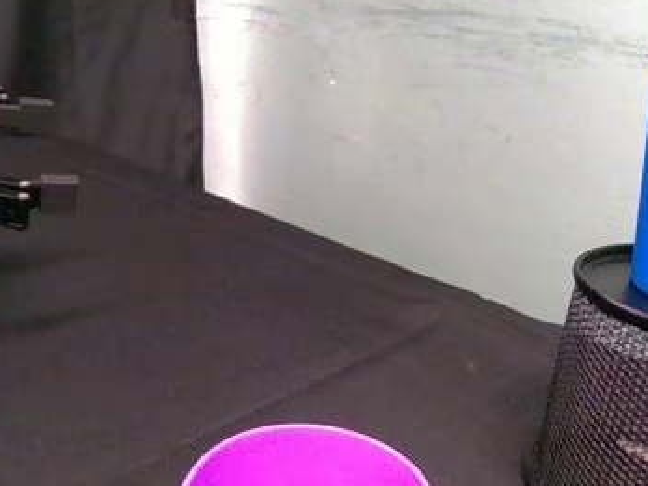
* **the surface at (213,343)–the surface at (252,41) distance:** 695 millimeters
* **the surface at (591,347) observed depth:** 275 millimeters
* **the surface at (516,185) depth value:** 802 millimeters
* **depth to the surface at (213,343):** 411 millimeters
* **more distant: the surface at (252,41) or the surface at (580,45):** the surface at (252,41)
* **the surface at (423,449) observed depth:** 335 millimeters
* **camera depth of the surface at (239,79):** 1052 millimeters
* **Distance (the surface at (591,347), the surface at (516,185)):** 545 millimeters
